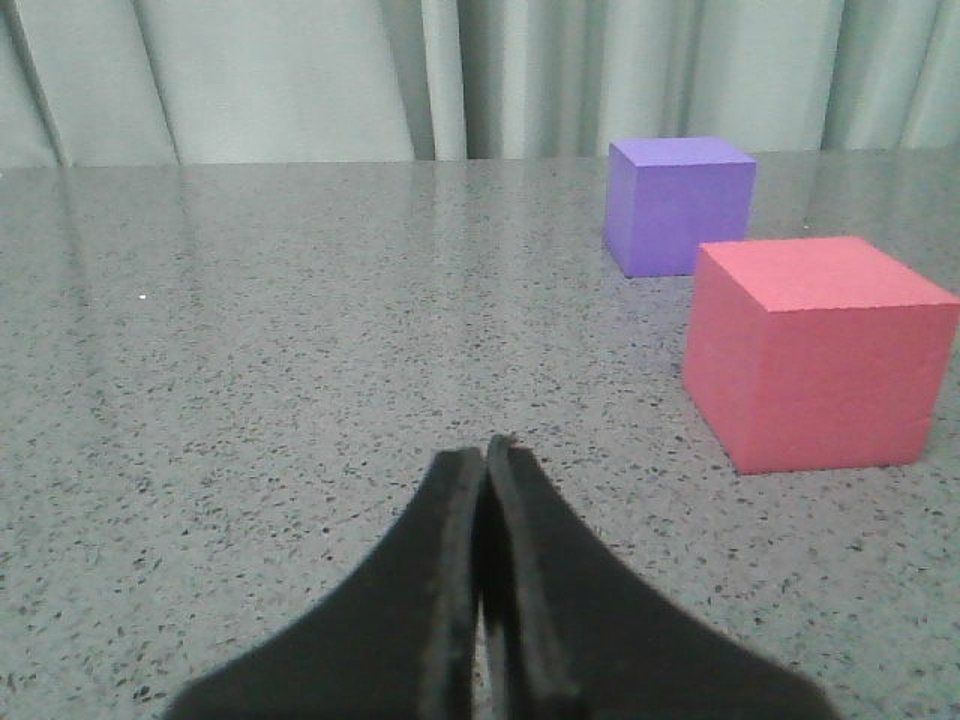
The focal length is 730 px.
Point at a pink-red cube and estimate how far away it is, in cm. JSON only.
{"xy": [818, 341], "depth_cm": 22.1}
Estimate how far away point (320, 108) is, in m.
0.608
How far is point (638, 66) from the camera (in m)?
0.612
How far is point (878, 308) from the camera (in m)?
0.217
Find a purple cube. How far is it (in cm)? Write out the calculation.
Location: (678, 191)
Opposite edges: (606, 207), (749, 207)
Size in the image = 749 - 606 = 143 px
Physical size ≈ 7.7 cm
Depth = focal length × physical size / size in the image = 730 × 7.7 / 143 = 39.3 cm
